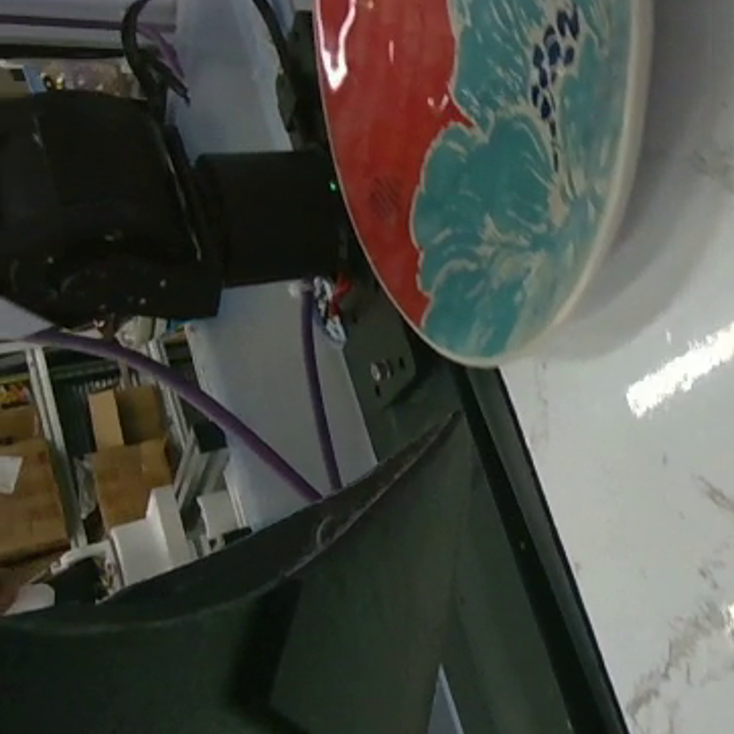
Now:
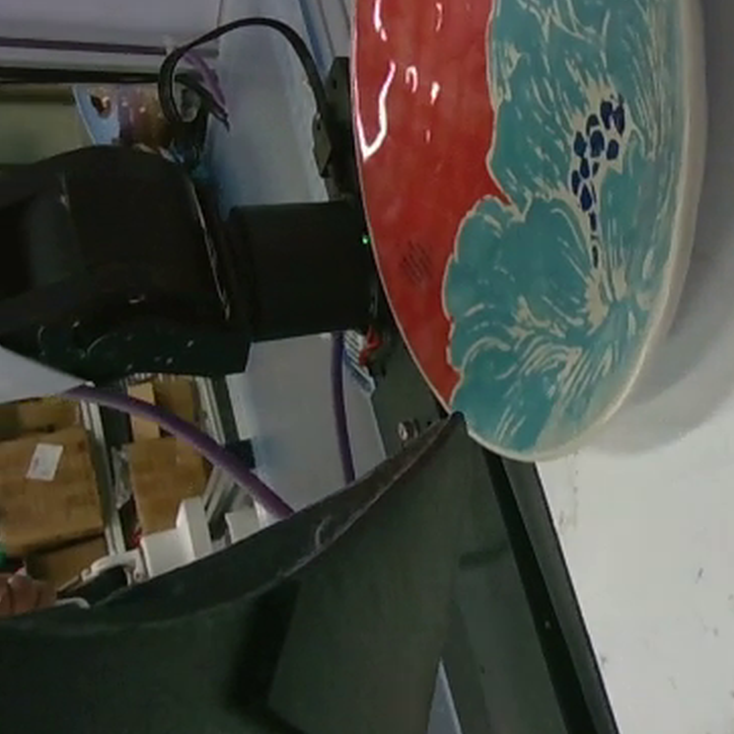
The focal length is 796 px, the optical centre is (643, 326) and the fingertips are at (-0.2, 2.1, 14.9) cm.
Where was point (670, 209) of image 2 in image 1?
[621, 94]
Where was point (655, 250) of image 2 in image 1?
[610, 137]
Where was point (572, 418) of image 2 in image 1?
[538, 316]
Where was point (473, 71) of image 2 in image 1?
[434, 3]
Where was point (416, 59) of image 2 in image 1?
out of view
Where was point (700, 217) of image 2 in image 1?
[651, 107]
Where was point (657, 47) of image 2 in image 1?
out of view
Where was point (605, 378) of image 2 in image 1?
[568, 270]
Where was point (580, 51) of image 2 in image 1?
out of view
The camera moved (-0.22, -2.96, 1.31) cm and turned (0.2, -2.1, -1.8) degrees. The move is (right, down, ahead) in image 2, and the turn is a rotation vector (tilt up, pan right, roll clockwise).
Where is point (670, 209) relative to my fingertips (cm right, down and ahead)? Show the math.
Same point in image 1: (621, 94)
Lens distortion: small
Without the rotation = (621, 94) rotated by (-0.2, 2.1, 1.8) degrees = (657, 97)
Shift in y = 97 − 209 = -112 px
Pixels from centre = 97 − 326 = -229 px
Depth = (focal length × move down − pixels from centre × move ahead) / shift = (796 × (-2.96) − (-229) × 1.31) / (-112) = (-2356.16 − (-299.99)) / (-112) = -2056.17 / (-112) = 18.4 cm
Right of the camera = (x − centre x) × depth / focal length = (670 − 643) × 18.4 / 796 = 0.6 cm
Down from the camera = (y − centre y) × depth / focal length = (209 − 326) × 18.4 / 796 = -2.7 cm
From the fingertips = (right, down, depth) − fingertips = (0.6, -2.7, 18.4) − (-0.2, 2.1, 14.9) = (0.8, -4.8, 3.5) cm
Between the fingers? no
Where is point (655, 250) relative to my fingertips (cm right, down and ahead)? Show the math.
Same point in image 1: (610, 137)
Lens distortion: small
Without the rotation = (610, 137) rotated by (-0.2, 2.1, 1.8) degrees = (645, 140)
Shift in y = 140 − 250 = -110 px
Pixels from centre = 140 − 326 = -186 px
Depth = (focal length × move down − pixels from centre × move ahead) / shift = (796 × (-2.96) − (-186) × 1.31) / (-110) = (-2356.16 − (-243.66)) / (-110) = -2112.5 / (-110) = 19.2 cm
Right of the camera = (x − centre x) × depth / focal length = (655 − 643) × 19.2 / 796 = 0.3 cm
Down from the camera = (y − centre y) × depth / focal length = (250 − 326) × 19.2 / 796 = -1.8 cm
From the fingertips = (right, down, depth) − fingertips = (0.3, -1.8, 19.2) − (-0.2, 2.1, 14.9) = (0.5, -3.9, 4.3) cm
Between the fingers? no
